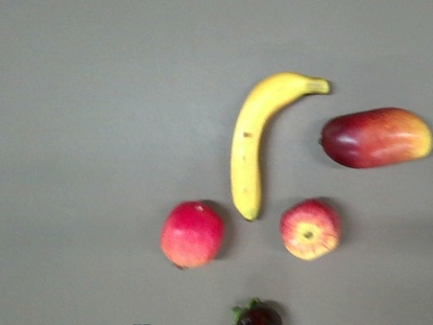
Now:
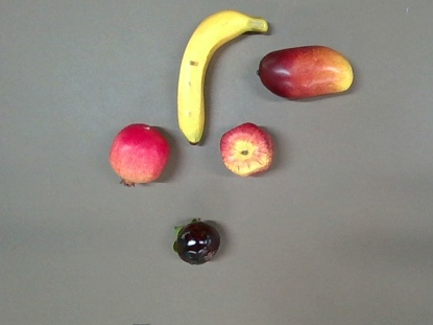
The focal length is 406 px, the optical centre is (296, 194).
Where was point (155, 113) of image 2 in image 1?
[207, 186]
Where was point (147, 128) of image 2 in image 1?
[199, 207]
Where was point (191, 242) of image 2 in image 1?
out of view
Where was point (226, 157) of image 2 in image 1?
[288, 241]
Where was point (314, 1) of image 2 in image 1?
[382, 54]
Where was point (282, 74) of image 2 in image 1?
[347, 144]
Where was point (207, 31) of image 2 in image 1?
[261, 98]
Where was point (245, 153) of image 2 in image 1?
[309, 235]
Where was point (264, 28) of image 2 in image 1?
[325, 89]
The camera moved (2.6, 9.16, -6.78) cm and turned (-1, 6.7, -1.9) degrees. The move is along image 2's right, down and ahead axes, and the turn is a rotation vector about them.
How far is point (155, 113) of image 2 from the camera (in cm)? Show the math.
Same point in image 1: (207, 186)
Lens distortion: small
Without the rotation = (207, 186) rotated by (1, -6.7, 1.9) degrees = (156, 175)
Disparity in y = 175 - 113 = 62 px
Pixels from centre = 175 - 194 = -19 px
Depth = (focal length * move down - pixels from centre * move ahead) / disparity = (406 * 9.16 - (-19) * (-6.78)) / 62 = (3718.96 - 128.82) / 62 = 3590.14 / 62 = 57.9 cm
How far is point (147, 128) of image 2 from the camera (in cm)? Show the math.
Same point in image 1: (199, 207)
Lens distortion: small
Without the rotation = (199, 207) rotated by (1, -6.7, 1.9) degrees = (147, 196)
Disparity in y = 196 - 128 = 68 px
Pixels from centre = 196 - 194 = 2 px
Depth = (focal length * move down - pixels from centre * move ahead) / disparity = (406 * 9.16 - 2 * (-6.78)) / 68 = (3718.96 - (-13.56)) / 68 = 3732.52 / 68 = 54.9 cm
